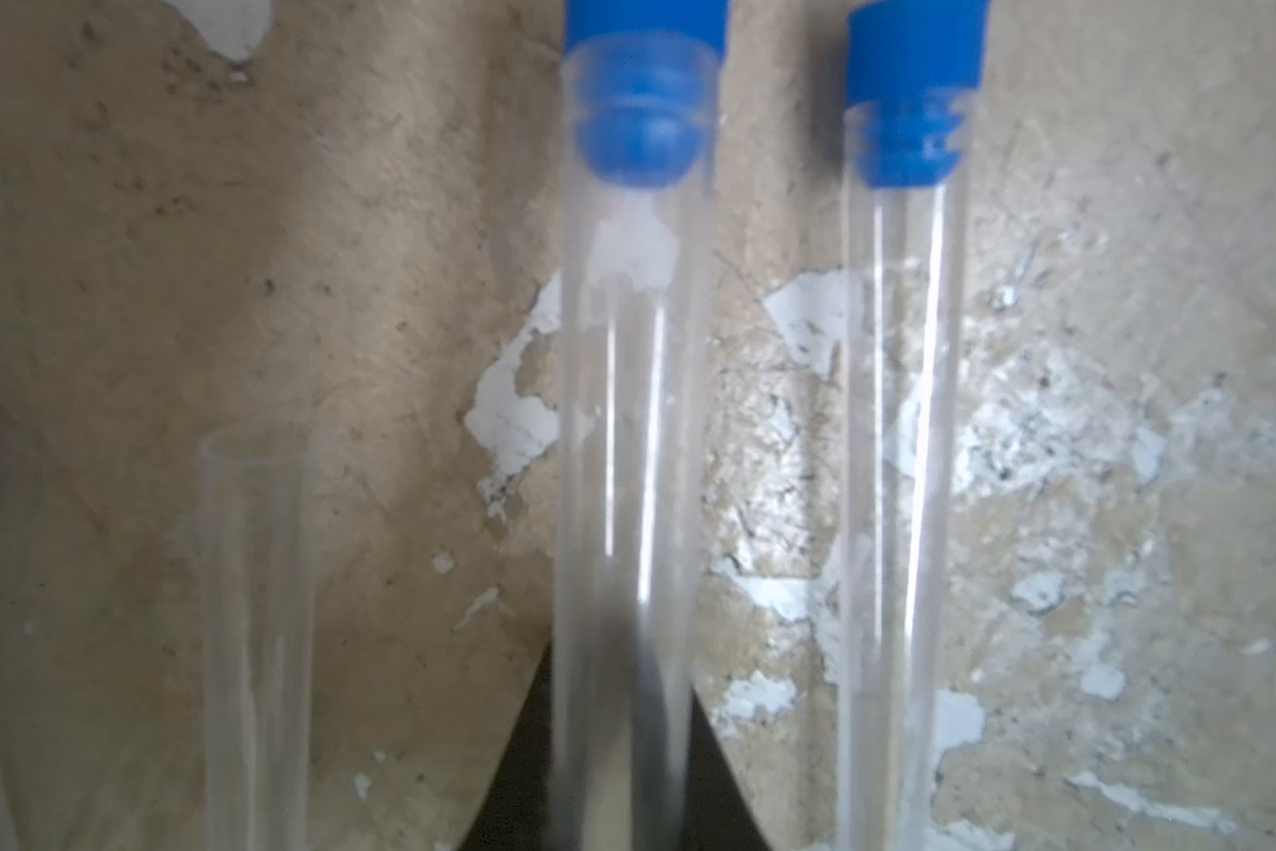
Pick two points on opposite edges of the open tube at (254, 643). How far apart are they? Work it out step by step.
Real size ≈ 1.9 cm
Opposite edges: (202, 644), (312, 642)
Size in pixels = √((312 - 202)² + (644 - 642)²) = 110 px
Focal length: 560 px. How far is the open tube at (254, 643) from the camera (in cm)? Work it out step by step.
Depth = focal length × real size / size in pixels = 560 × 1.9 / 110 = 9.7 cm
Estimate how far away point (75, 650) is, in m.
0.10
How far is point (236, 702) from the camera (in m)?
0.10
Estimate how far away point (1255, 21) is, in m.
0.08
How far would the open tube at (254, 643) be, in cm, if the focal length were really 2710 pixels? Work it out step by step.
Depth = focal length × real size / size in pixels = 2710 × 1.9 / 110 = 46.8 cm
